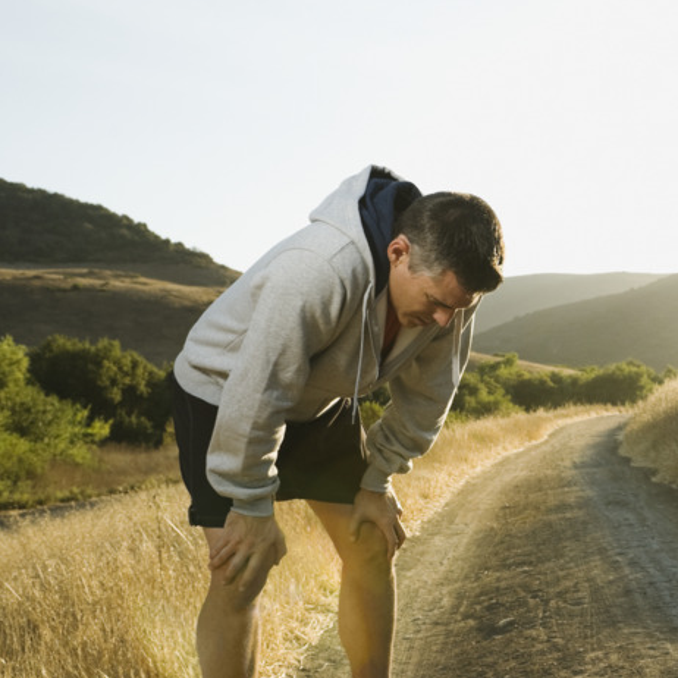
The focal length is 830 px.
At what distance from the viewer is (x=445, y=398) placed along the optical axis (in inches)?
119

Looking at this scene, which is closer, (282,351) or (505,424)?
(282,351)

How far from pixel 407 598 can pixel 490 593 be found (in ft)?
1.91

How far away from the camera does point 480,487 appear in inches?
453

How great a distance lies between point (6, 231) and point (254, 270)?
270ft

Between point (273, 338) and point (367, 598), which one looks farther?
point (367, 598)

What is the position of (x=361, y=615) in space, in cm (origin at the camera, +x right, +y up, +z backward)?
(8, -98, -292)

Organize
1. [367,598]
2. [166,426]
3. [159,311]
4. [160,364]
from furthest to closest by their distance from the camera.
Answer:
[159,311] > [160,364] > [166,426] > [367,598]

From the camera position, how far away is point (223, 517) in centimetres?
258

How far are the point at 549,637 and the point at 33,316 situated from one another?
5563cm

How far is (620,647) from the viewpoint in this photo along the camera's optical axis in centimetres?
384

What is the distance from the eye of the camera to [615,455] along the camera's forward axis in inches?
568

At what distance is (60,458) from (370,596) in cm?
2306

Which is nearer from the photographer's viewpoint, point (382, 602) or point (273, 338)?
point (273, 338)

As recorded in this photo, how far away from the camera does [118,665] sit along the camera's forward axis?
11.9ft

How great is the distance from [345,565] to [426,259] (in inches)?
47.9

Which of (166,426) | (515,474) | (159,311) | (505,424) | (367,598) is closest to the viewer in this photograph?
(367,598)

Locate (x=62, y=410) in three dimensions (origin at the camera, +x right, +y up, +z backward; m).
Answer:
(-8.99, -2.33, -27.46)

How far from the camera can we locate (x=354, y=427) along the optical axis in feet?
9.76

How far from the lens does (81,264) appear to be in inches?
3089

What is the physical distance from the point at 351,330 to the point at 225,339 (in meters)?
0.41

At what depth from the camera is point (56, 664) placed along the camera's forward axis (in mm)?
3551

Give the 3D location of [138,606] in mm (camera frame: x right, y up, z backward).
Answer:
(-989, -1329, -4136)
